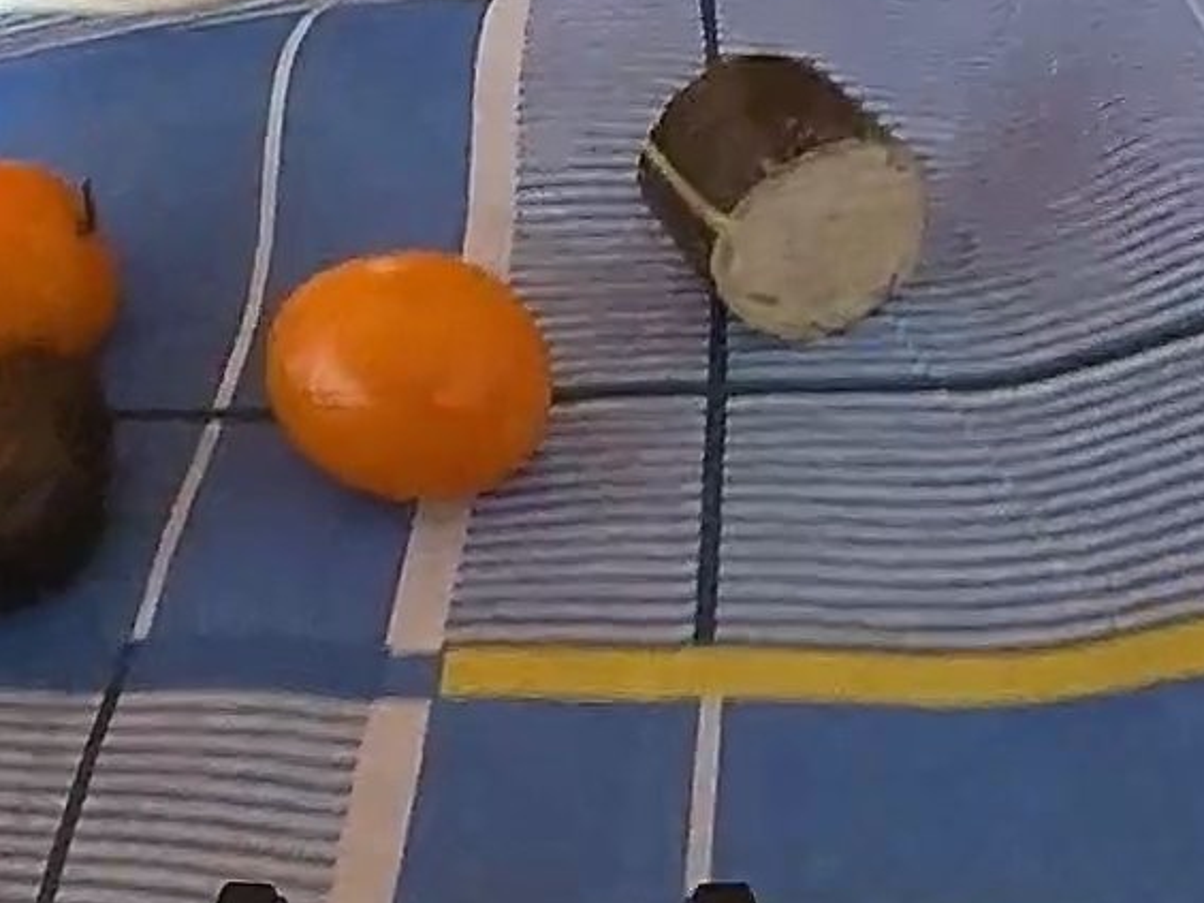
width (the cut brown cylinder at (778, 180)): 41 mm
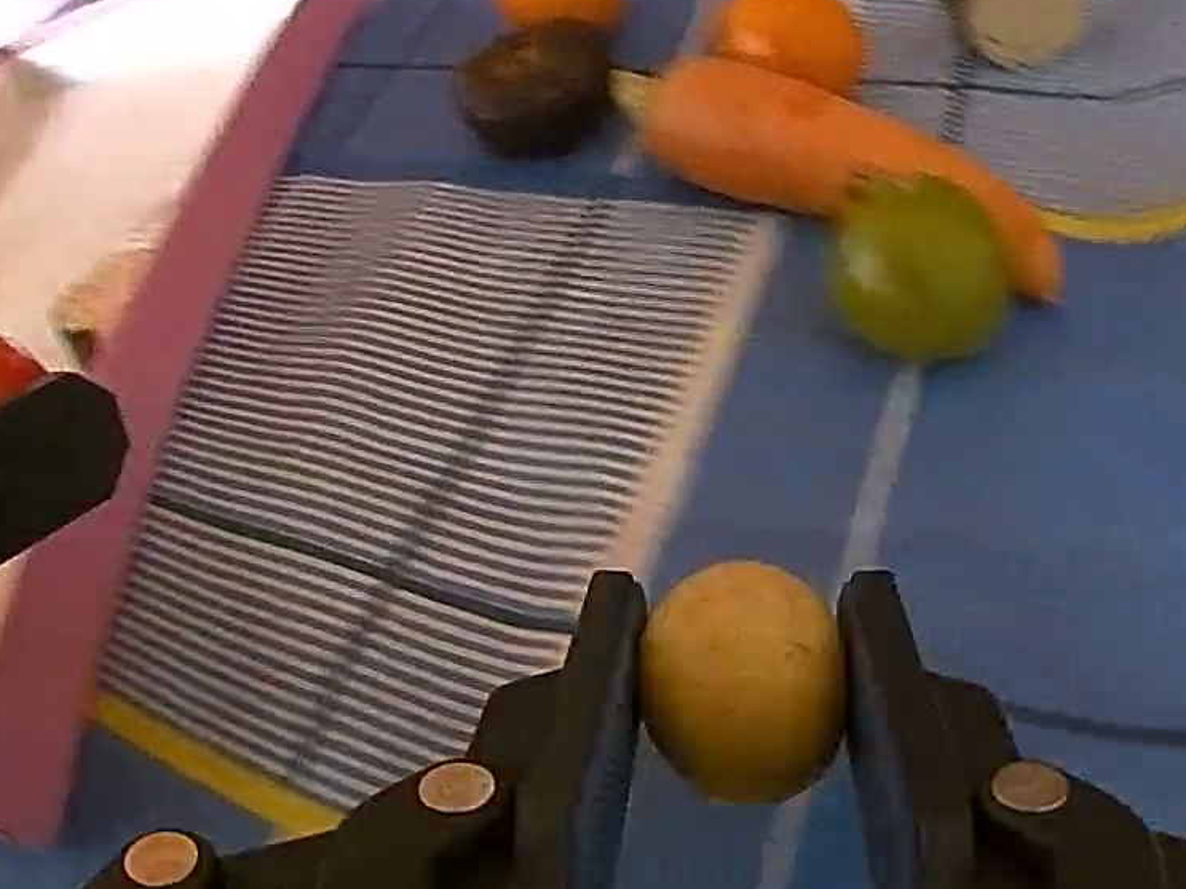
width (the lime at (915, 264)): 31 mm
